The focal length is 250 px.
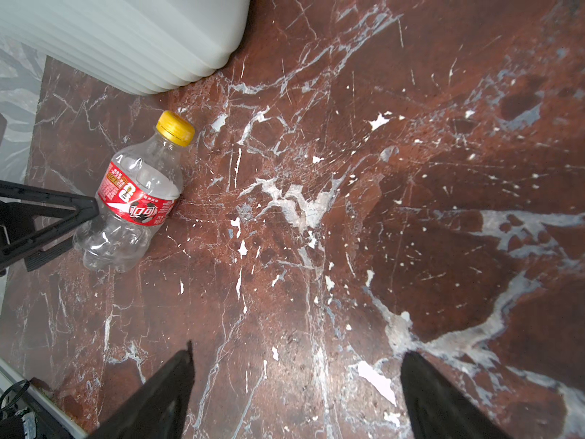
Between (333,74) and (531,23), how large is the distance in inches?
4.52

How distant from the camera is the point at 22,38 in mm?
209

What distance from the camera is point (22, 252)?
7.01 inches

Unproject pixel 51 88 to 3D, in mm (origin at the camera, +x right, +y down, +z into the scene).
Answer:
(-480, -244, 497)

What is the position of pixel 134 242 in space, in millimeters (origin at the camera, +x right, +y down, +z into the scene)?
(-151, 21, 238)

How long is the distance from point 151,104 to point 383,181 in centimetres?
30.1

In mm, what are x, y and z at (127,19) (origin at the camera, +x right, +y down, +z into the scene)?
(-119, -135, 180)

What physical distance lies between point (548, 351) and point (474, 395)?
0.132 ft

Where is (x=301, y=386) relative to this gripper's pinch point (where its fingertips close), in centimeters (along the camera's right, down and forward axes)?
(0.7, 5.9, 8.0)

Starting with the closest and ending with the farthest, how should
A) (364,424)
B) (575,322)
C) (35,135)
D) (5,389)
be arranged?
(575,322) < (364,424) < (5,389) < (35,135)

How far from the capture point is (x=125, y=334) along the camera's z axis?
0.280m

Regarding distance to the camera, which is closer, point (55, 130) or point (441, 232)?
point (441, 232)

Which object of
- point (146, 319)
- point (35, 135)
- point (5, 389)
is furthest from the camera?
point (35, 135)

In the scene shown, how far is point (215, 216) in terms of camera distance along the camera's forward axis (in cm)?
23.5

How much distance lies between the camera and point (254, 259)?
0.207 meters

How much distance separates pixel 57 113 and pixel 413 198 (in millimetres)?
623

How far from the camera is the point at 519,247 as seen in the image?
5.00 inches

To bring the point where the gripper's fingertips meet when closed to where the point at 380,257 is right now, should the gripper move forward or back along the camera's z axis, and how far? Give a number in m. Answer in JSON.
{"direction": "forward", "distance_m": 0.065}

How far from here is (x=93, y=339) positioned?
311 mm

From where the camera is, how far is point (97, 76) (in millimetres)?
258

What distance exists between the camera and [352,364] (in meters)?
0.159

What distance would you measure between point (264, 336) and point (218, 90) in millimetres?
225

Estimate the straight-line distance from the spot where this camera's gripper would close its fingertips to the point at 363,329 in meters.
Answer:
0.081

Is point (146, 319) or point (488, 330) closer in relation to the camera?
point (488, 330)

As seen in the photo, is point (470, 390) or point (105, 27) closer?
point (470, 390)

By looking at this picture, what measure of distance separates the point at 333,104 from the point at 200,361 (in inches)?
9.20

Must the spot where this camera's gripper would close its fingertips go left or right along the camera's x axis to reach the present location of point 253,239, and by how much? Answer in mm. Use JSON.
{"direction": "left", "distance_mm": 32}
